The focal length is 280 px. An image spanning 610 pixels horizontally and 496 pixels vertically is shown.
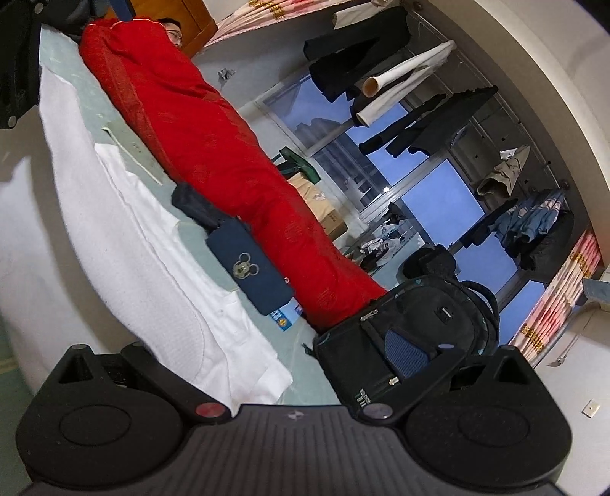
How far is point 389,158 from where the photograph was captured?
249.7 centimetres

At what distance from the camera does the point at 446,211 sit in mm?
2473

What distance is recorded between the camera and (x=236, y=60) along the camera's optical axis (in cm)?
178.0

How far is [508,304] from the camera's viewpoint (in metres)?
2.285

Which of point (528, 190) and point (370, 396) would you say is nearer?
point (370, 396)

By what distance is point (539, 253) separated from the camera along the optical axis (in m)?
1.284

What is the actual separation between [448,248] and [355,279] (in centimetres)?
212.0

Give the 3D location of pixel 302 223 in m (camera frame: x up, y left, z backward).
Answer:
(0.104, -0.020, -0.767)

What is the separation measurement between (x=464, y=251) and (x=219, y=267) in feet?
8.450

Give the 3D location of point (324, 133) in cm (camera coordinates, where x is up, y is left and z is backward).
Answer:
(121.2, -27.9, -249.6)

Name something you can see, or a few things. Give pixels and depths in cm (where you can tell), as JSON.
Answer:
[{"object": "white T-shirt", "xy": [152, 248]}, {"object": "black backpack", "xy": [412, 324]}, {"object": "long red quilt", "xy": [228, 171], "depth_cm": 69.3}, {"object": "navy pouch", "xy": [248, 267], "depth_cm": 53.6}]

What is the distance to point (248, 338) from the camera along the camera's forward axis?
1.205 feet

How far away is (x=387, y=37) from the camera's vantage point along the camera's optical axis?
1527 mm

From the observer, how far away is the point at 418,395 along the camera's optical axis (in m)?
0.061

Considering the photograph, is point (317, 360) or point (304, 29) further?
point (304, 29)

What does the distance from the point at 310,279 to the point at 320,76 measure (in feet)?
6.149

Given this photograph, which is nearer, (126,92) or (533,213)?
(126,92)

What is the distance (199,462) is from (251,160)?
846mm
